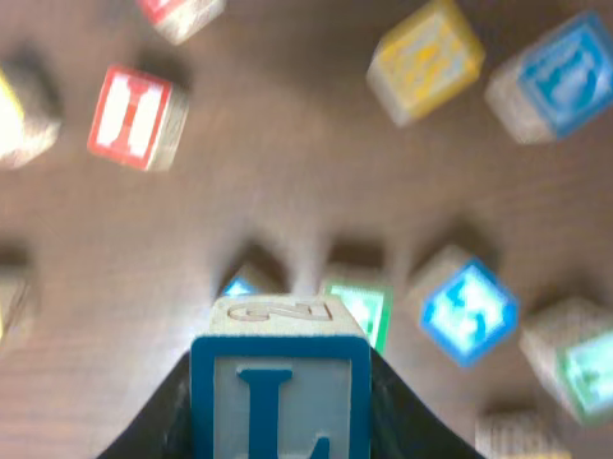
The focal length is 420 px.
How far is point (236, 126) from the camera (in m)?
0.201
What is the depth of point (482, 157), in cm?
19.1
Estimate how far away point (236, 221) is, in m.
0.208
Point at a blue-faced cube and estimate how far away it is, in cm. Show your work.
Position in the image: (558, 83)
Edge pixels: (533, 45), (585, 122)
Size in the image = √((585 − 533)² + (122 − 45)²) = 93 px
Physical size ≈ 3.5 cm
Distance from the camera = focal length × physical size / size in the image = 420 × 3.5 / 93 = 15.8 cm
